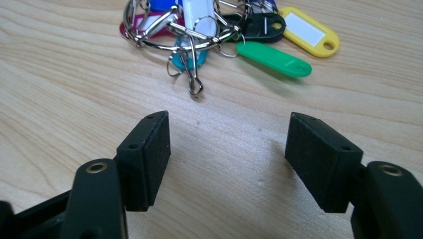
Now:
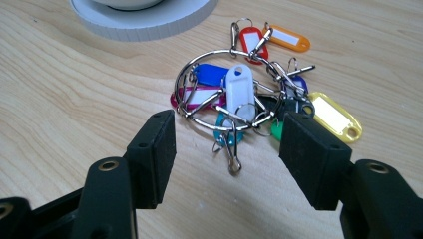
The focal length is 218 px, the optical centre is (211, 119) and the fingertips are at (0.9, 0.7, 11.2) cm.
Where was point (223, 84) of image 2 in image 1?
[178, 1]
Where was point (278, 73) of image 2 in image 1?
out of view
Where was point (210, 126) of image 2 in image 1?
[164, 47]
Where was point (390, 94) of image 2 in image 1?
[368, 9]
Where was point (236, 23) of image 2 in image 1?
out of view
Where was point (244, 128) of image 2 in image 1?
[205, 47]
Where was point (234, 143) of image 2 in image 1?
[194, 65]
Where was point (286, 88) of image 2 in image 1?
[253, 5]
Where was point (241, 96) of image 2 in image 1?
[199, 11]
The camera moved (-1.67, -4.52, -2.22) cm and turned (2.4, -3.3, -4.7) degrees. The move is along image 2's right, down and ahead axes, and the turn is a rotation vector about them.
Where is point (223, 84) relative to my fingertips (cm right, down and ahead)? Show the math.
Match in image 1: (178, 1)
Lens distortion: small
With the camera's turn undone = (178, 1) rotated by (-2.4, 3.3, 4.7) degrees = (200, 11)
Parallax in y = 11 − 84 = -73 px
Pixels from centre = 11 − 119 = -108 px
Depth = (focal length × move down − pixels from centre × move ahead) / parallax = (218 × (-4.52) − (-108) × (-2.22)) / (-73) = (-985.36 − 239.76) / (-73) = -1225.12 / (-73) = 16.8 cm
Right of the camera = (x − centre x) × depth / focal length = (223 − 211) × 16.8 / 218 = 0.9 cm
Down from the camera = (y − centre y) × depth / focal length = (84 − 119) × 16.8 / 218 = -2.7 cm
From the fingertips = (right, down, depth) − fingertips = (0.9, -2.7, 16.8) − (0.9, 0.7, 11.2) = (0.0, -3.4, 5.6) cm
Would closing now pinch that exact spot? no
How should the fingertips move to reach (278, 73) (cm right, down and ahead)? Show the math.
Match in image 1: out of view, so can't triangulate
Depth by eye ≈ 18.6 cm
Right of the camera = (x − centre x) × depth / focal length = (278 − 211) × 18.6 / 218 = 5.7 cm
Down from the camera = (y − centre y) × depth / focal length = (73 − 119) × 18.6 / 218 = -3.9 cm
From the fingertips = (right, down, depth) − fingertips = (5.7, -3.9, 18.6) − (0.9, 0.7, 11.2) = (4.8, -4.6, 7.4) cm
Would closing now pinch that exact spot? no
